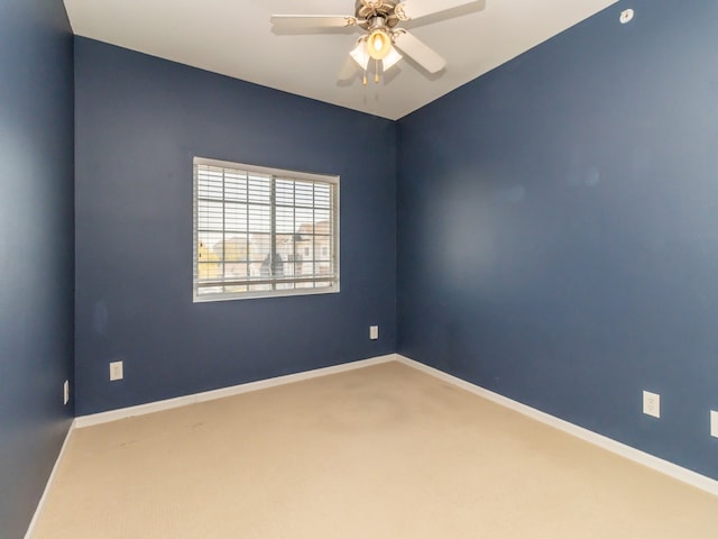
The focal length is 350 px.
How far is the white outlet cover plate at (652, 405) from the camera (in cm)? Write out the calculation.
Opposite edges: (651, 392), (651, 416)
Physical size ~ 13.8 cm
Apparent size = 416 - 392 = 24 px
Distance = focal length * physical size / apparent size = 350 * 13.8 / 24 = 201.2 cm
